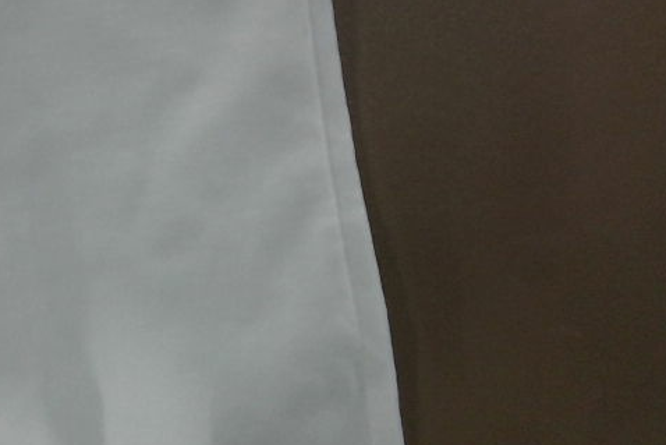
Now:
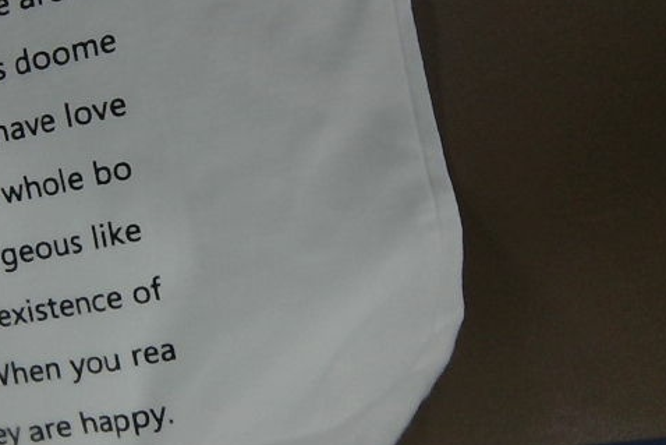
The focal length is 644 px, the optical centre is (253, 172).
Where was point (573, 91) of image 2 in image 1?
[515, 68]
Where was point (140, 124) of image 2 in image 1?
out of view
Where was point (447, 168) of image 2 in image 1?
[353, 155]
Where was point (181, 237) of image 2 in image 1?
out of view
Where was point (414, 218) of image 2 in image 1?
[305, 218]
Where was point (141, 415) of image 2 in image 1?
out of view
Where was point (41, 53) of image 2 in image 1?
out of view
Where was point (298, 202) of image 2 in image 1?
[154, 187]
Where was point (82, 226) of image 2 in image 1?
out of view
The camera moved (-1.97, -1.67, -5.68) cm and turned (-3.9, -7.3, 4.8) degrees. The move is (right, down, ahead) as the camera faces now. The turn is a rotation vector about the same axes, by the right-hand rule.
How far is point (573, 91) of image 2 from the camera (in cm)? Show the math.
Match in image 1: (515, 68)
Lens distortion: small
Corrected for the turn = (515, 68) rotated by (3.9, 7.3, -4.8) degrees = (609, -13)
Parallax in y = -13 - 91 = -104 px
Pixels from centre = -13 - 172 = -185 px
Depth = (focal length × move down - pixels from centre × move ahead) / parallax = (644 × (-1.67) - (-185) × (-5.68)) / (-104) = (-1075.48 - 1050.8) / (-104) = -2126.28 / (-104) = 20.4 cm
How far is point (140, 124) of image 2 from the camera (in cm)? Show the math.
Match in image 1: out of view, so can't triangulate
Depth by eye ≈ 23.0 cm
